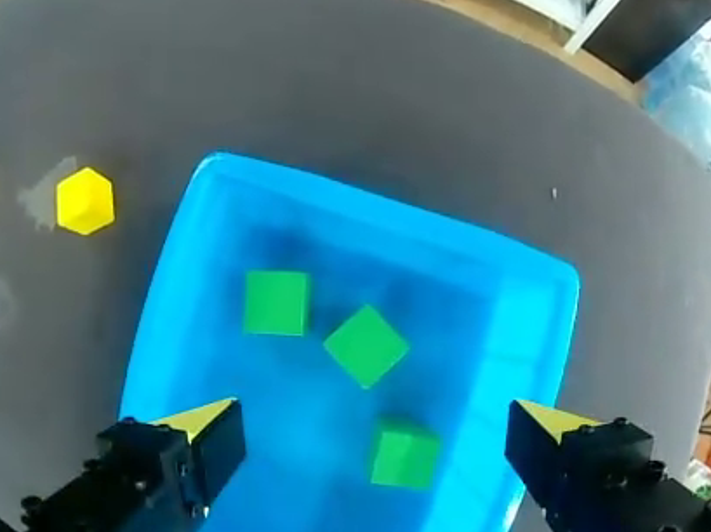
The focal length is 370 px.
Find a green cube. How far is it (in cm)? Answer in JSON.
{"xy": [364, 345], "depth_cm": 16.3}
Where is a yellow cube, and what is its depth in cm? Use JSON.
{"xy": [86, 197], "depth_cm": 16.2}
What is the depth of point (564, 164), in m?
0.231
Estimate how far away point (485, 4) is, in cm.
109.5
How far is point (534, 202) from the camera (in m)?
0.223
